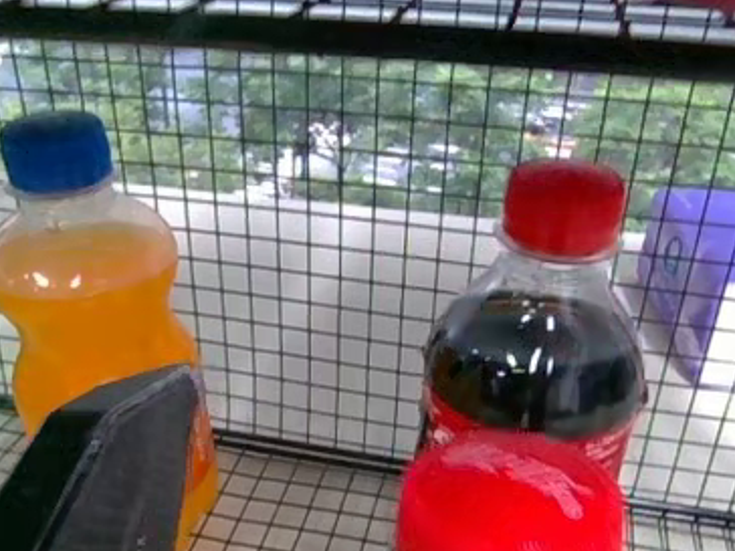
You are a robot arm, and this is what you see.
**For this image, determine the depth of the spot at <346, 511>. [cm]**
31.8 centimetres, roughly.

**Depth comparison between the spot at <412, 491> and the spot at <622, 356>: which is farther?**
I think the spot at <622, 356>.

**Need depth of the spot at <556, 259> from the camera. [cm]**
About 20.5 centimetres from the camera.

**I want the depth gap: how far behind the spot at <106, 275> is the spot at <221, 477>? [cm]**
Roughly 8.9 centimetres farther from the camera.

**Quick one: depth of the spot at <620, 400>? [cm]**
Its depth is about 21.3 centimetres.

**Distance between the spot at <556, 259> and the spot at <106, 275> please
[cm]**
approx 13.3 centimetres

